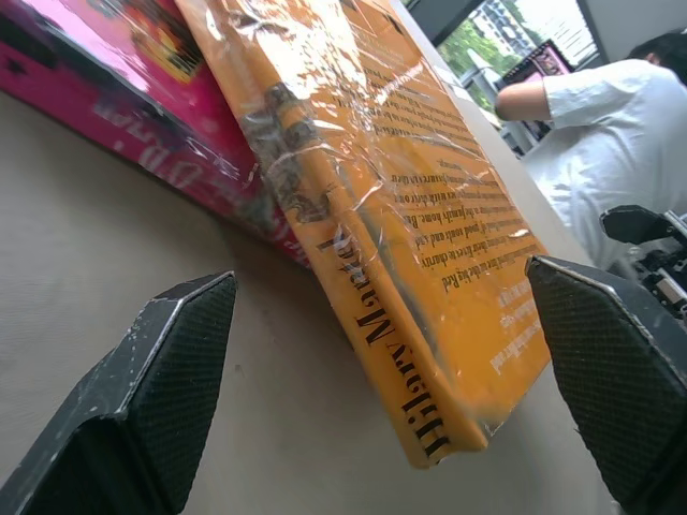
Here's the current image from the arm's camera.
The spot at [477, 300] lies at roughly 15 centimetres from the camera.
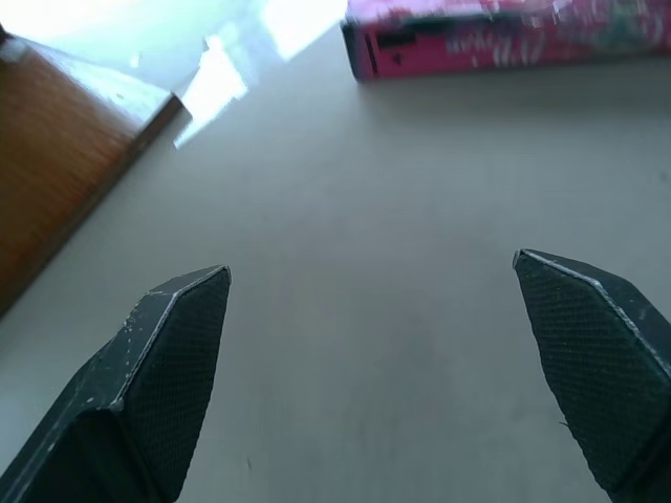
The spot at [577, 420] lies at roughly 8 centimetres from the camera.
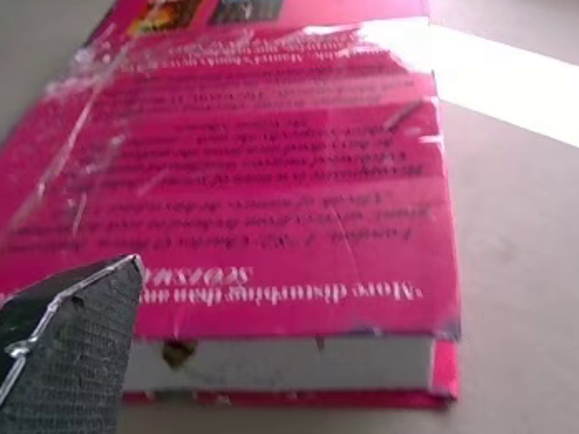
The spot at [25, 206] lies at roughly 20 centimetres from the camera.
